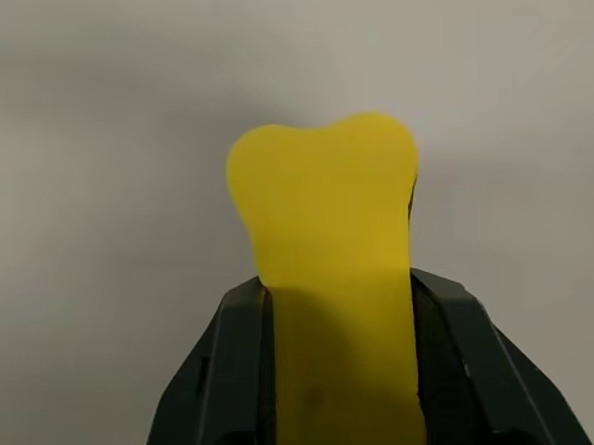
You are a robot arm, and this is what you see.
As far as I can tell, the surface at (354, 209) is 0.090 m from the camera.
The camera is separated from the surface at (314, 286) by 0.088 m.
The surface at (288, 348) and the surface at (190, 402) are 0.025 m apart.
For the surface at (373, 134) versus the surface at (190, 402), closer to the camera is the surface at (190, 402).
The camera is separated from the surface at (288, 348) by 0.086 m.
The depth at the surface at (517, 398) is 0.063 m.
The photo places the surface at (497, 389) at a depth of 0.064 m.
